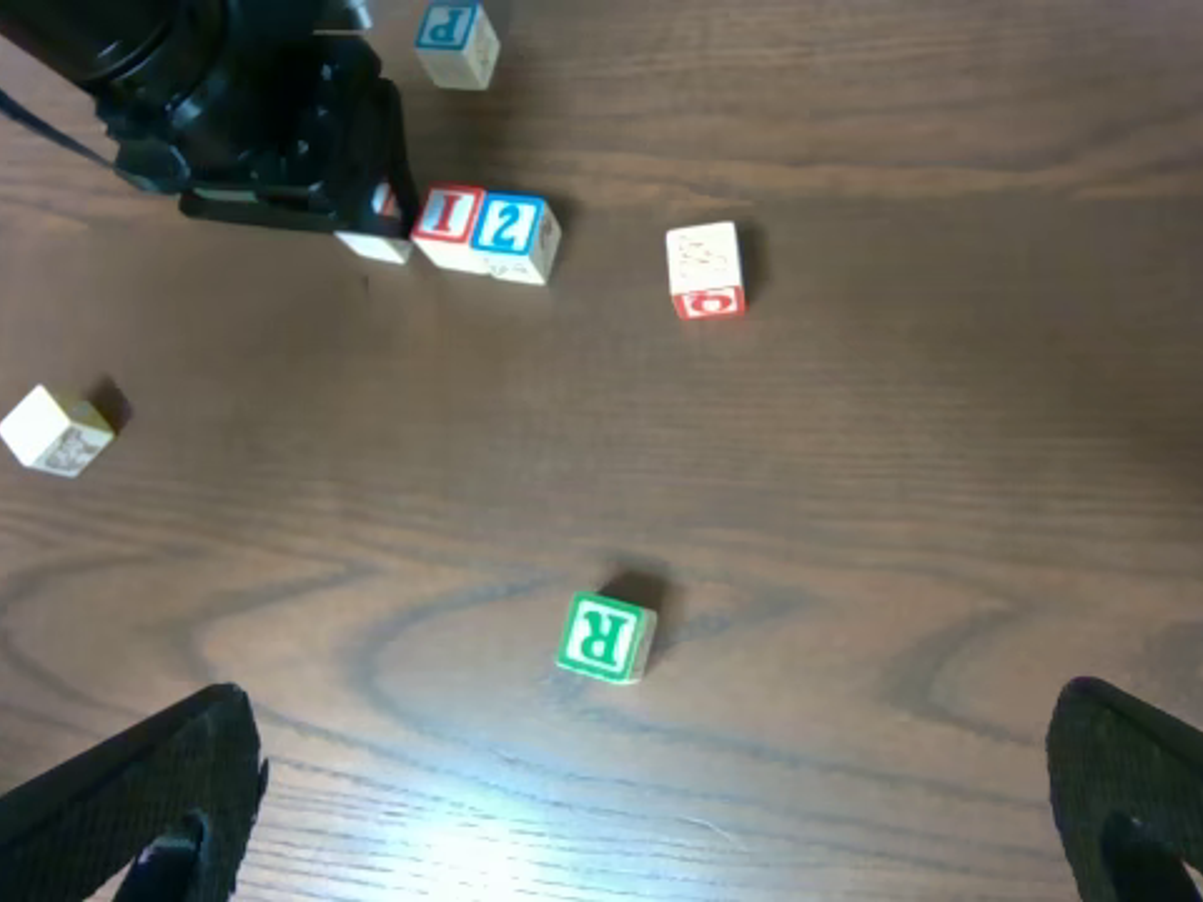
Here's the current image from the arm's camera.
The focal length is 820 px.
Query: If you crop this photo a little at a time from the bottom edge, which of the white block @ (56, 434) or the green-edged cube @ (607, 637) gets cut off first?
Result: the green-edged cube
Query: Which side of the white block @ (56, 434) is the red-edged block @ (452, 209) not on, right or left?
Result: left
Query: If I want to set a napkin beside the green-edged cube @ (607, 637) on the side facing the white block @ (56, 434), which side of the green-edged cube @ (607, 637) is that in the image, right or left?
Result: left
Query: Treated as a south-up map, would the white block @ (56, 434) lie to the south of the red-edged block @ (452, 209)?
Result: no
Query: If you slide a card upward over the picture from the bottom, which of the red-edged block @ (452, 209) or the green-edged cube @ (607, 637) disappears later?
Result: the red-edged block
